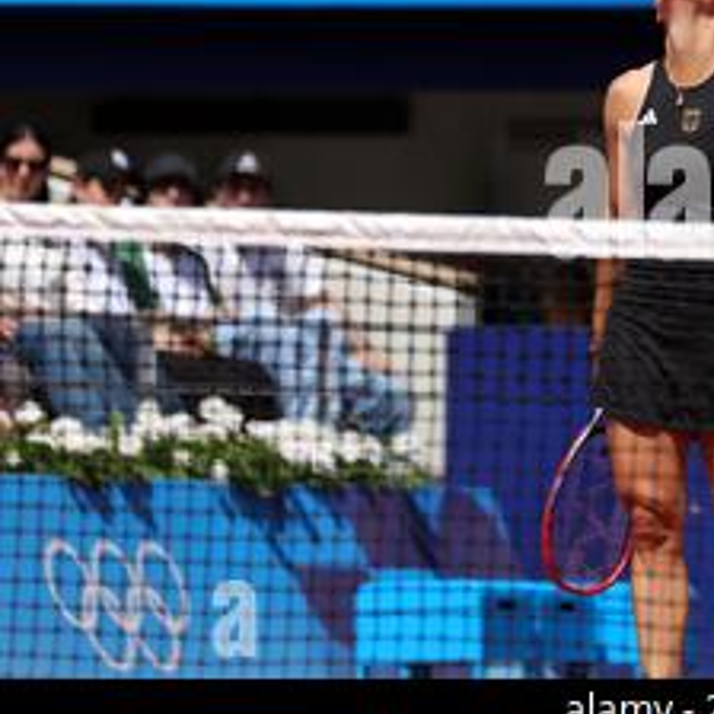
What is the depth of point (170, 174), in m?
22.562
